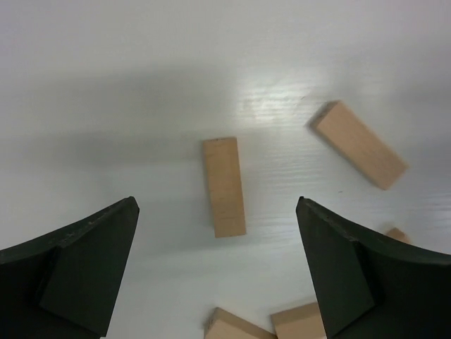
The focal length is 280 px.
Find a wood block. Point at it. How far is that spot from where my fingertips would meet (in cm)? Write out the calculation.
Where the fingertips would meet: at (215, 204), depth ≈ 14.9 cm
Wood block: at (337, 123), depth ≈ 19.6 cm
Ahead = object depth - fingertip depth = 19.6 - 14.9 = 4.7 cm
Right of the fingertips ≈ 8.5 cm
Down from the fingertips ≈ -5.1 cm
Total distance = √(ahead² + right² + down²) = √(4.7² + 8.5² + (-5.1)²) = 11.0 cm
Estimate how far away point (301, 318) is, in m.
0.235
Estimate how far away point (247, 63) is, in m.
0.197
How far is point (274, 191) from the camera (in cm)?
21.8
